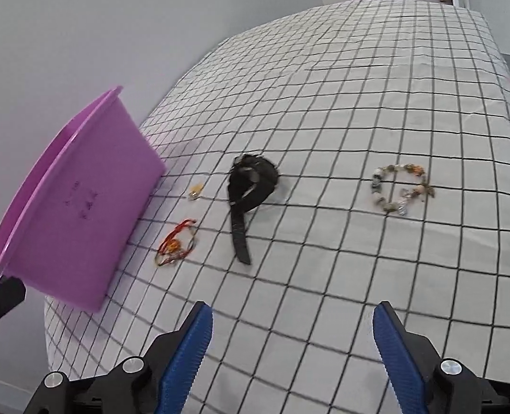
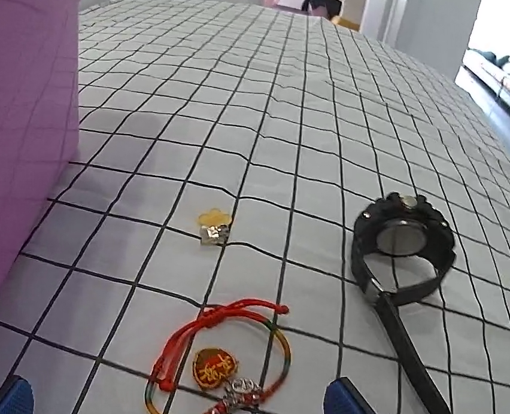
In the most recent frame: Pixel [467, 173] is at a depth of 40 centimetres.
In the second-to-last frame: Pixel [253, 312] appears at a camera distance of 28 centimetres.
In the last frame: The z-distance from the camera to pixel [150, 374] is 15 centimetres.
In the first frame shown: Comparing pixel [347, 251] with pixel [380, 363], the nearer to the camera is pixel [380, 363].
